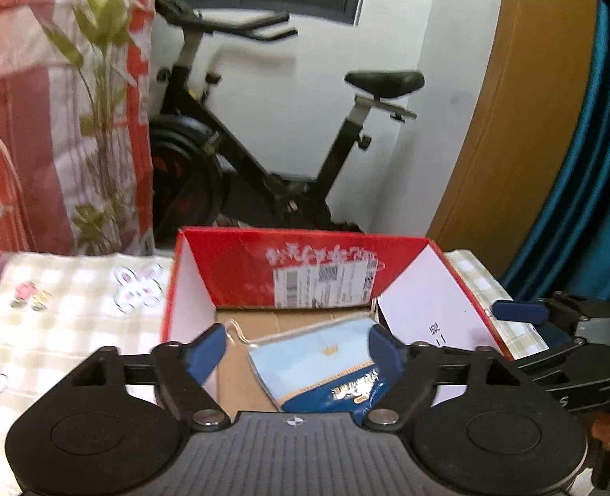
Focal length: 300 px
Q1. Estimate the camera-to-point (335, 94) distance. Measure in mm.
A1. 1078mm.

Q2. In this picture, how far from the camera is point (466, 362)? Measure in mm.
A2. 83mm.

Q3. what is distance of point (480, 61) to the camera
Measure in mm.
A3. 604mm.

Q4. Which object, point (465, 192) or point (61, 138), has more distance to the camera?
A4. Point (465, 192).

